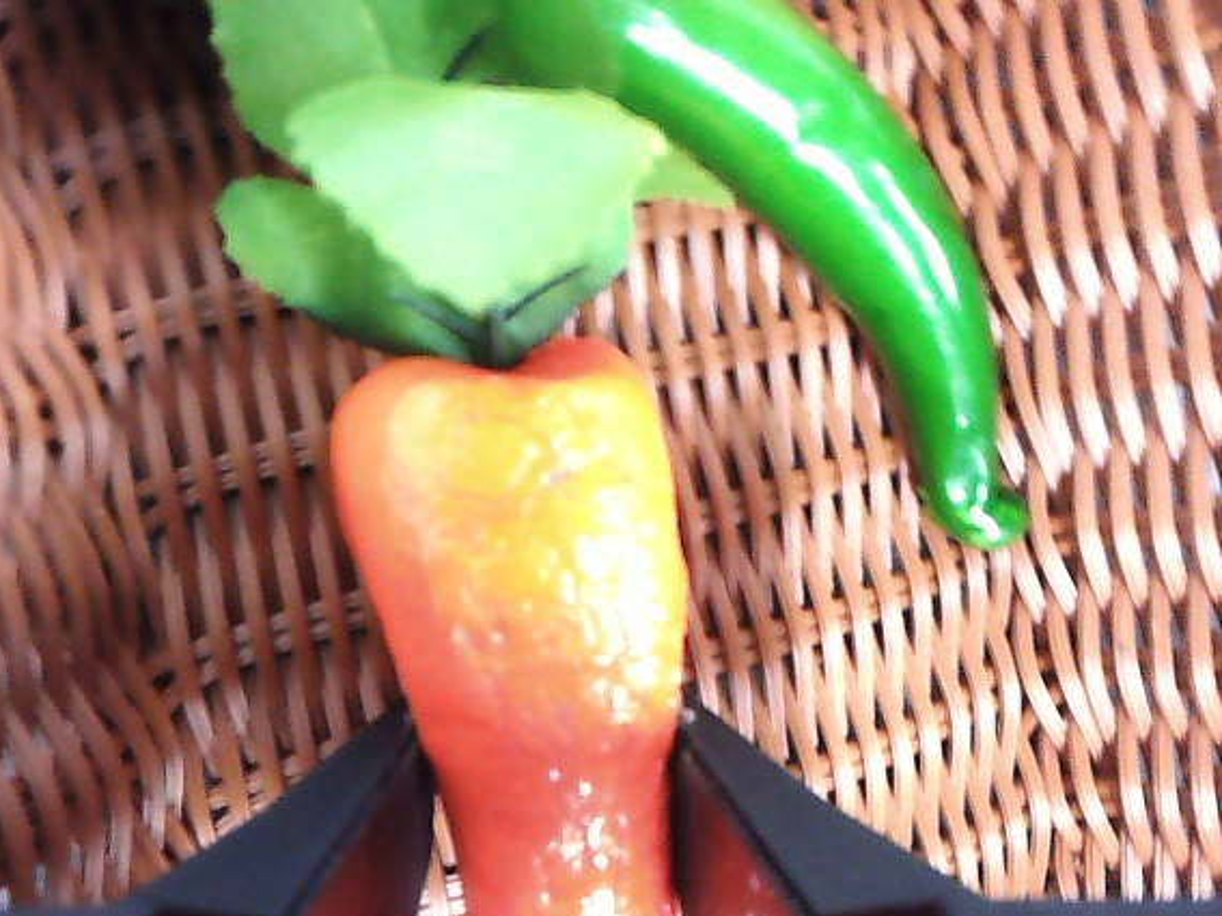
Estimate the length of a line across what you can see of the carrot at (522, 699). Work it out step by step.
Physical span ≈ 3.0 cm
Endpoints: (411, 715), (683, 677)
Apparent span = √((683 − 411)² + (715 − 677)²) = 275 px
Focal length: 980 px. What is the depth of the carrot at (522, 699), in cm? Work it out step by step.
Depth = focal length × physical span ÷ apparent span = 980 × 3.0 ÷ 275 = 10.7 cm
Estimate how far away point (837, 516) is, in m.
0.151
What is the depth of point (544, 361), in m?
0.099
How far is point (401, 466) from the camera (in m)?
0.095
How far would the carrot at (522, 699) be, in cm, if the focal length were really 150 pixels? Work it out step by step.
Depth = focal length × physical span ÷ apparent span = 150 × 3.0 ÷ 275 = 1.6 cm
